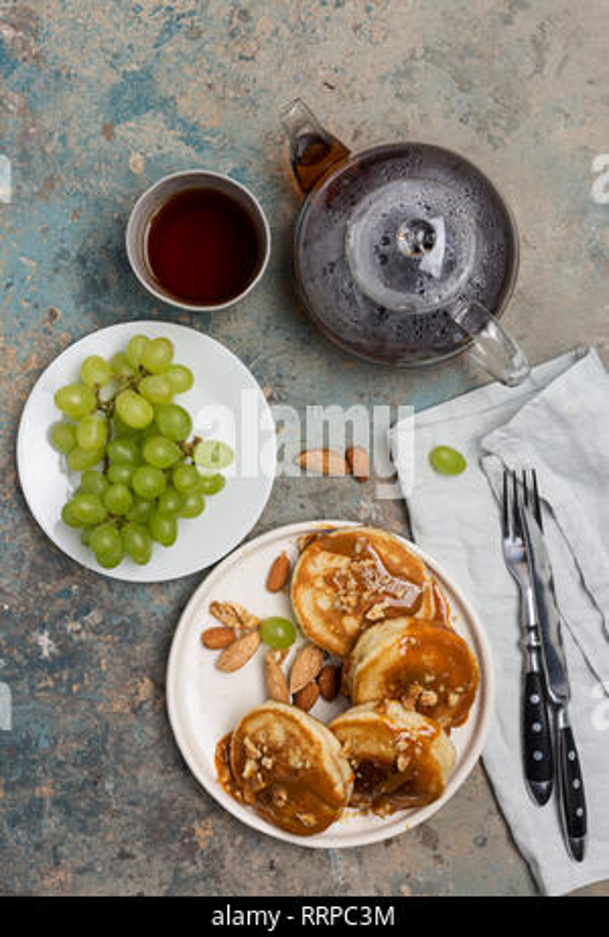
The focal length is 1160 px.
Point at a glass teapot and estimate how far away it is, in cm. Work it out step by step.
Location: (402, 250)
Endpoints: (283, 112), (520, 380)
Size in pixels = √((520 − 283)² + (380 − 112)²) = 358 px
Actual size ≈ 20.2 cm
Depth = focal length × actual size ÷ size in pixels = 1160 × 20.2 ÷ 358 = 65.5 cm
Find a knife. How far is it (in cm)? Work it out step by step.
Location: (557, 686)
Endpoints: (524, 503), (581, 860)
Size in pixels = √((581 − 524)² + (860 − 503)²) = 362 px
Actual size ≈ 22.1 cm
Depth = focal length × actual size ÷ size in pixels = 1160 × 22.1 ÷ 362 = 70.8 cm
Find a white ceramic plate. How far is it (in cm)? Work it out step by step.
Location: (244, 688)
Endpoints: (175, 635), (471, 765)
Size in pixels = √((471 − 175)² + (765 − 635)²) = 323 px
Actual size ≈ 19.5 cm
Depth = focal length × actual size ÷ size in pixels = 1160 × 19.5 ÷ 323 = 70.0 cm
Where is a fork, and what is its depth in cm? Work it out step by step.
Location: (530, 647)
Endpoints: (506, 469), (543, 802)
Size in pixels = √((543 − 506)² + (802 − 469)²) = 335 px
Actual size ≈ 20.4 cm
Depth = focal length × actual size ÷ size in pixels = 1160 × 20.4 ÷ 335 = 70.6 cm
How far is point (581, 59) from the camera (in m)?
0.721
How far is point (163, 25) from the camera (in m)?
0.709
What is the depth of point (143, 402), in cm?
65.3
